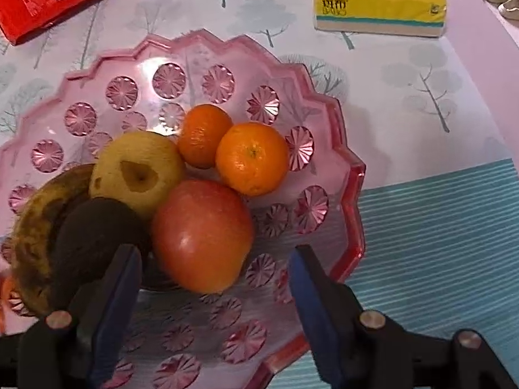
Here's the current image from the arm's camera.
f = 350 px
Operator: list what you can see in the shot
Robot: A pink scalloped bowl holding a red apple, two small orange citrus fruits, a yellow fruit, a dark round fruit and a browned banana, plus a yellow pack, a bit of red packaging and a tree-print cloth.
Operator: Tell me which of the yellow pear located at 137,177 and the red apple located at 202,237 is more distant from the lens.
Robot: the yellow pear
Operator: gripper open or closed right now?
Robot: Open, fingers apart
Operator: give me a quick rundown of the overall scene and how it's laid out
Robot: The camera looks down at a tabletop where food is grouped together in a decorative dish on the left. The surface under it has a pale printed area and a teal striped area at lower right. A couple of packaged items sit along the top edge, away from the food.
